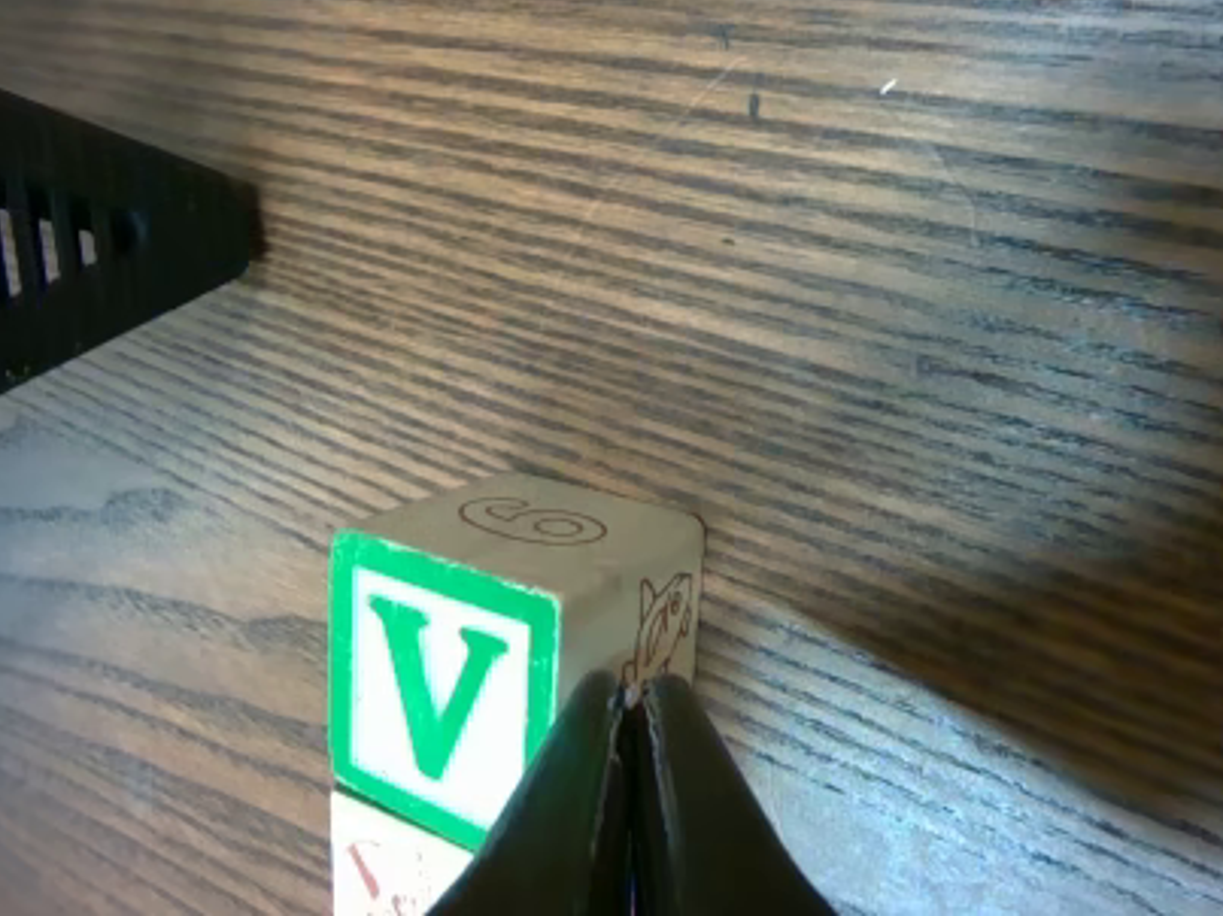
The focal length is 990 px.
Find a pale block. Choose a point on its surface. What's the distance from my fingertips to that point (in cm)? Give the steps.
Where the fingertips would meet: at (626, 727), depth ~ 9.5 cm
Pale block: at (511, 583), depth ~ 9.5 cm
Forward = object depth - fingertip depth = 9.5 - 9.5 = 0.0 cm
Right of the fingertips ~ -1.1 cm
Down from the fingertips ~ -1.4 cm
Straight-line distance = sqrt(forward**2 + right**2 + down**2) = sqrt(0.0**2 + (-1.1)**2 + (-1.4)**2) = 1.8 cm
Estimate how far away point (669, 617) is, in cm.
11.0
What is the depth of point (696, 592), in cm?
11.6
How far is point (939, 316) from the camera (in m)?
0.099
